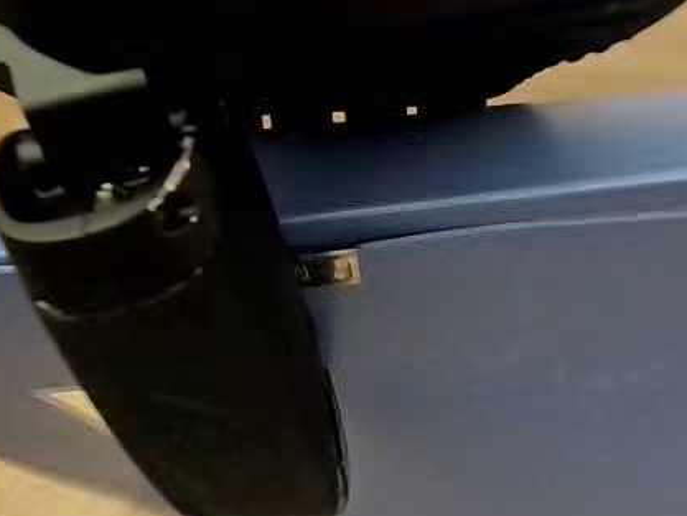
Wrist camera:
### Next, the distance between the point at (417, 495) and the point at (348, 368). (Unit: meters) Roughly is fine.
Looks like 0.05 m.

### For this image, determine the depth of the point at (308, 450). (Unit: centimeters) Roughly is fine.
9 cm.

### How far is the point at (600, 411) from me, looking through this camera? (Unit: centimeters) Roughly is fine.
Looks like 12 cm.

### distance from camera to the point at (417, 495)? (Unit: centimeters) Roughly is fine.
Roughly 14 cm from the viewpoint.

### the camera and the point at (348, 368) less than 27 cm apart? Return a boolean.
true

